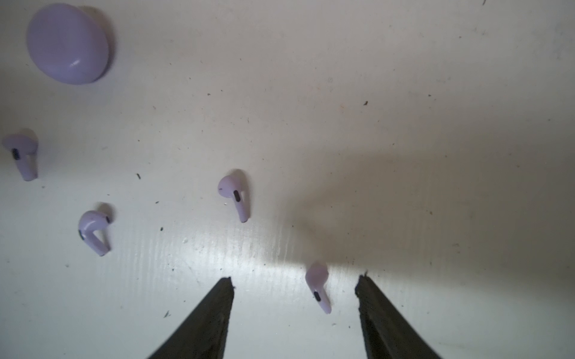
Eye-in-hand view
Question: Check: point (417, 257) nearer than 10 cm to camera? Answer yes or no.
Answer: no

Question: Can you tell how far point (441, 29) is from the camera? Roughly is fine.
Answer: approx. 14 cm

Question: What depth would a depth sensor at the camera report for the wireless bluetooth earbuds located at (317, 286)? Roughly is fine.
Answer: approx. 14 cm

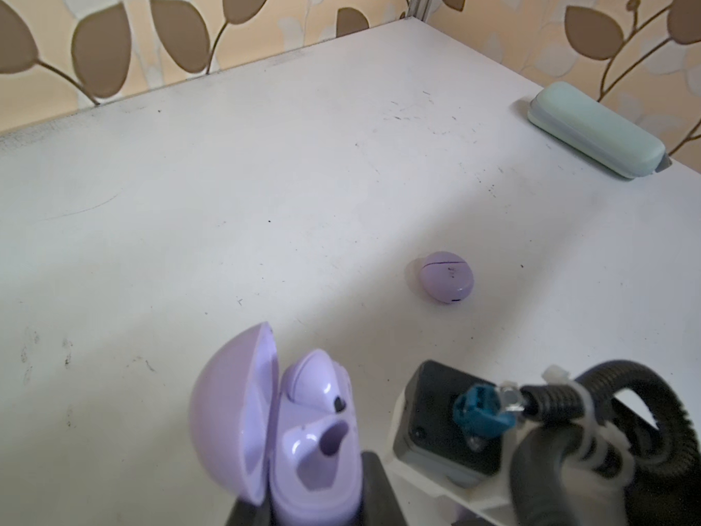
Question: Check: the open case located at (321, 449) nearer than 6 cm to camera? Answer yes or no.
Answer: no

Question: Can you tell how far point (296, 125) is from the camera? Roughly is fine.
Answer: approx. 45 cm

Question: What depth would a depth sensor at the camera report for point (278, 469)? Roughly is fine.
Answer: approx. 7 cm

